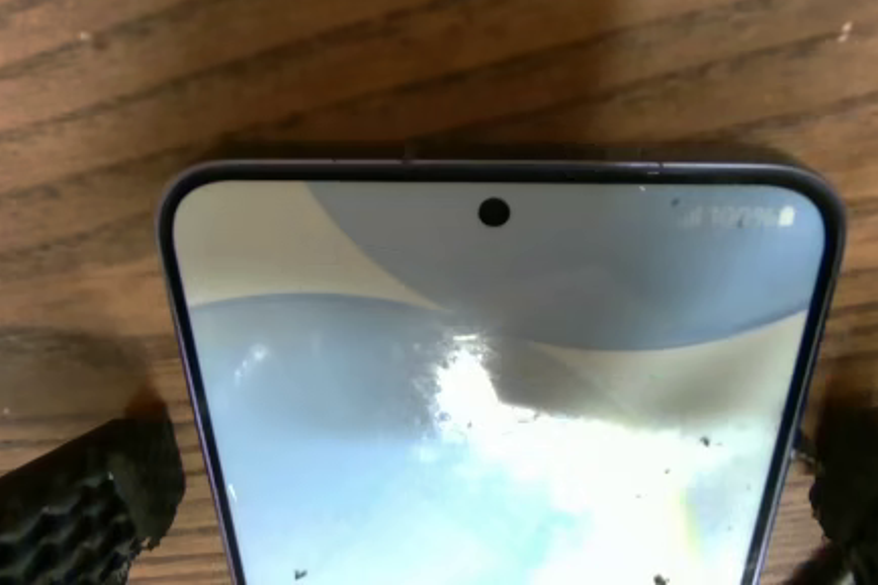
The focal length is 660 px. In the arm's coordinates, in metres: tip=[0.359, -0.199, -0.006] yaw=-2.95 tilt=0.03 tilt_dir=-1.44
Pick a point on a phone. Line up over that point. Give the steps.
Phone: at (498, 341)
Going straight down, the gripper lands at: (464, 455)
Gap right in the image ~ 0.004 m
Gap up in the image ~ 0.027 m
Image right, in the arm's axes = (cos(yaw), sin(yaw)) = (cos(-2.95), sin(-2.95)) = (-0.982, -0.190)
Image up, in the arm's axes = (-sin(yaw), cos(yaw)) = (0.190, -0.982)
Move = gap right * image right + gap up * image up = 0.004 * (-0.982, -0.190) + 0.027 * (0.190, -0.982) = (0.001, -0.027) m
New position = tip + move = (0.359, -0.199) + (0.001, -0.027) = (0.360, -0.226) m
Length of the move = sqrt(0.001**2 + (-0.027)**2) = 0.027 m
Lined up to begin with (within 0.02 m)? 0.027 >= 0.02, so no
